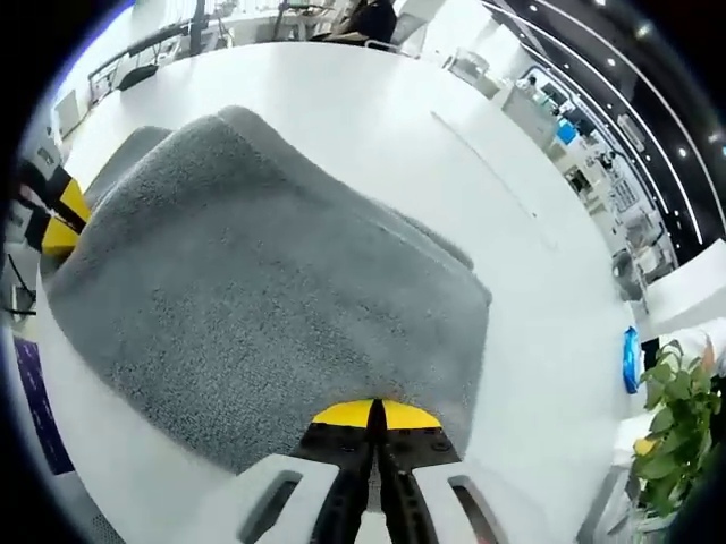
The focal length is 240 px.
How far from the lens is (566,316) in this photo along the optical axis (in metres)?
0.230

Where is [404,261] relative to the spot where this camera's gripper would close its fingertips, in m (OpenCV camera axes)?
(0.009, -0.072, 0.022)

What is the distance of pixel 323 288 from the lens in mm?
123

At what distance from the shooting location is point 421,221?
0.619ft

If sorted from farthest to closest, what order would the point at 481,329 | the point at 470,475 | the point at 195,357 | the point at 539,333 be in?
the point at 539,333
the point at 481,329
the point at 195,357
the point at 470,475

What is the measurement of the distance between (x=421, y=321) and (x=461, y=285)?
0.159 ft

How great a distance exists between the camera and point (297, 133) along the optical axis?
0.185m

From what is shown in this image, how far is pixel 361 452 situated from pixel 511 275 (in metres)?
0.211

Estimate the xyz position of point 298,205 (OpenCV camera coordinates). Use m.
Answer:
(-0.044, -0.050, 0.135)

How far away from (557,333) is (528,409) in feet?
0.347

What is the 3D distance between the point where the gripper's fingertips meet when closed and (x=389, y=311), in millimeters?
42

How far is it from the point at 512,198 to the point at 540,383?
243mm

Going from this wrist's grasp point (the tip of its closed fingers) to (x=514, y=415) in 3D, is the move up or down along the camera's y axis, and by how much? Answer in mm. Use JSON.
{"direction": "down", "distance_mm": 50}

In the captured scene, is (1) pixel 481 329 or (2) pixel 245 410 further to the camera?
(1) pixel 481 329

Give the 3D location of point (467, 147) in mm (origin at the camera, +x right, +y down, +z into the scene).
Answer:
(144, -209, 294)

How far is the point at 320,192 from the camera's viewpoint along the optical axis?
143 mm

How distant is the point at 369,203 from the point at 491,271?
0.126 meters

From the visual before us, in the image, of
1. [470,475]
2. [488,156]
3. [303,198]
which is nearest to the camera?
[470,475]

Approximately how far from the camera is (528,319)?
19.6cm

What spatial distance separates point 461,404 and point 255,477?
0.411 ft

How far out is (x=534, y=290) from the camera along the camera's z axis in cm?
21.7

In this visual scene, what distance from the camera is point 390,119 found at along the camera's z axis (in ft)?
0.822

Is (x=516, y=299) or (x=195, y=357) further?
(x=516, y=299)

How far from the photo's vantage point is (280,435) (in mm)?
91

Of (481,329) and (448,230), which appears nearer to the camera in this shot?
(481,329)

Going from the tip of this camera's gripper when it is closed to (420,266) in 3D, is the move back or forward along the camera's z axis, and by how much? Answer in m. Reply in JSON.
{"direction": "forward", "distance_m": 0.025}

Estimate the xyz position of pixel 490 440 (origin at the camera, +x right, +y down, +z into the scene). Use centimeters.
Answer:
(8.9, 11.4, 13.6)
